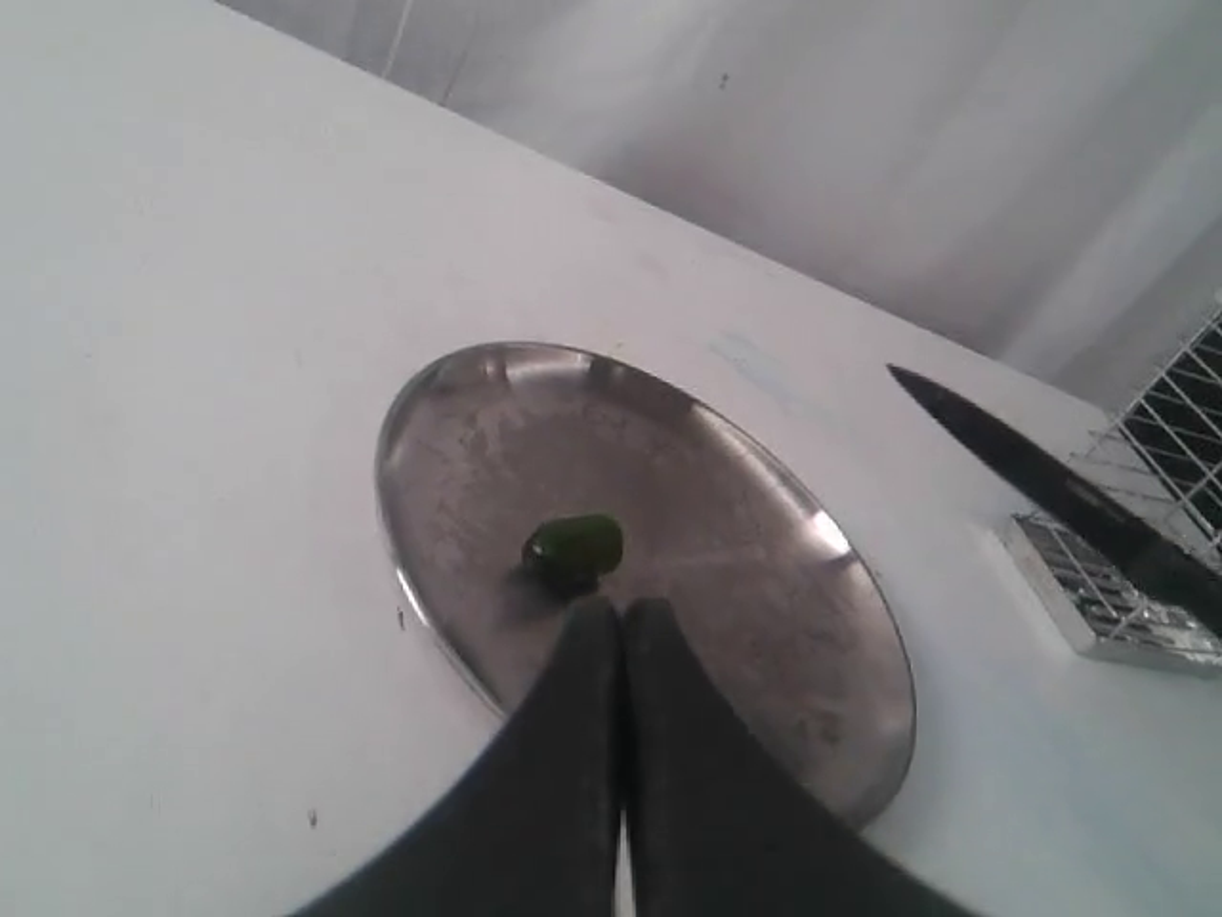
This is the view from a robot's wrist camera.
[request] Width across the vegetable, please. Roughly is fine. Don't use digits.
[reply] three centimetres
